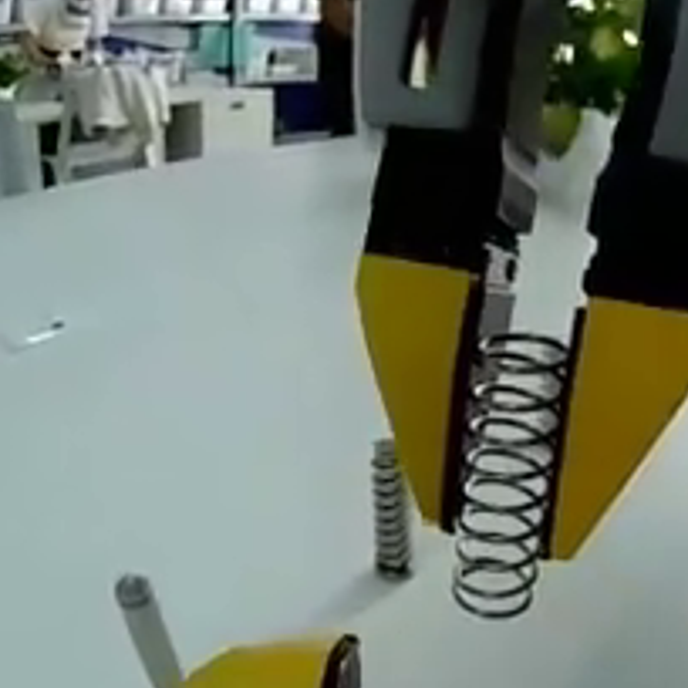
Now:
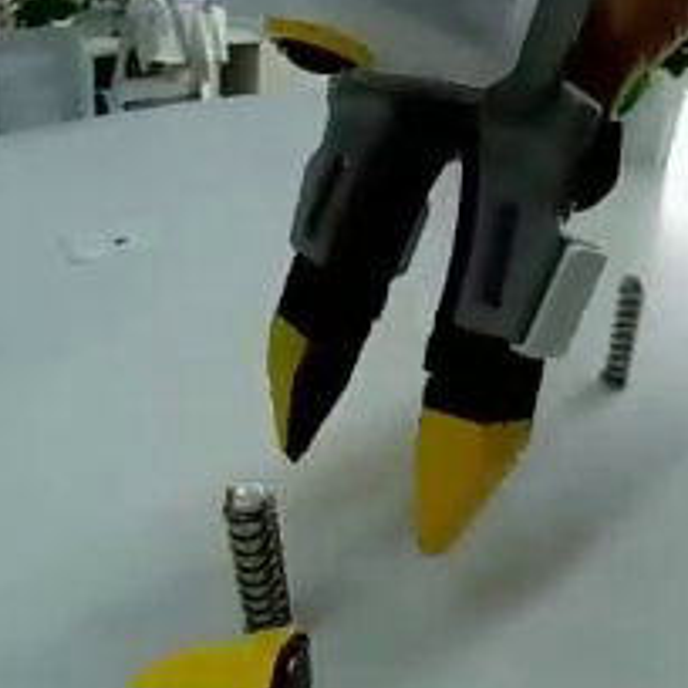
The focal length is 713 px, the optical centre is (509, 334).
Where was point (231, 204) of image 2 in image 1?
[174, 273]
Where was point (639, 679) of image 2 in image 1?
out of view
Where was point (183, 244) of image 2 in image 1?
[129, 318]
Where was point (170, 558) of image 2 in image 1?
[126, 640]
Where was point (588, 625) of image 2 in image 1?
[540, 683]
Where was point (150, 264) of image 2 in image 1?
[96, 340]
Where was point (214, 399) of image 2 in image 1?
[162, 477]
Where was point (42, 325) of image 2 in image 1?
out of view
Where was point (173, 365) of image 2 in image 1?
[122, 444]
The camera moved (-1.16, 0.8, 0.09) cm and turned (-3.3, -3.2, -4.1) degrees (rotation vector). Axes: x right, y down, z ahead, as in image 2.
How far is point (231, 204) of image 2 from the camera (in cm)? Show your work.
In image 1: (174, 273)
Lens distortion: too large to triangulate
Depth ≈ 59.7 cm
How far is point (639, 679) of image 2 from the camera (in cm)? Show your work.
In image 1: out of view, so can't triangulate
Depth ≈ 20.3 cm
